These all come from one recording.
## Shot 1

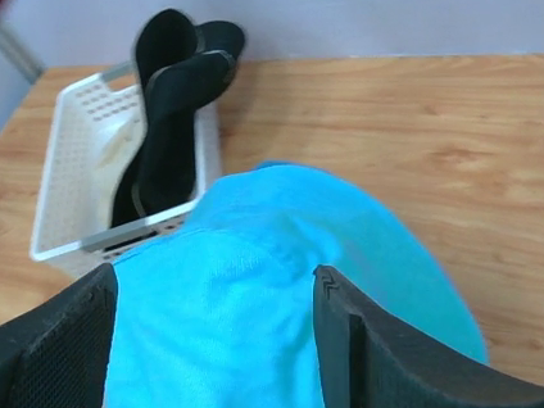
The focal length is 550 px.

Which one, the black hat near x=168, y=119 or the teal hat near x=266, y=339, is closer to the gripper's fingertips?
teal hat
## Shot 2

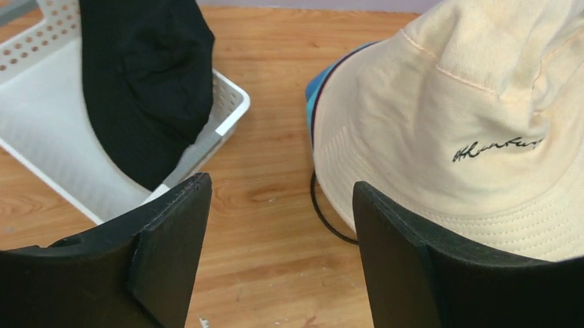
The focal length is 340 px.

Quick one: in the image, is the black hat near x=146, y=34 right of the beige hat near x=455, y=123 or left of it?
left
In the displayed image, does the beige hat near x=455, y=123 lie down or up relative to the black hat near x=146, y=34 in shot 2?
down
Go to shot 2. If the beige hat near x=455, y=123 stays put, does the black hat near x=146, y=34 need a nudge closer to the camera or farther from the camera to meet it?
closer
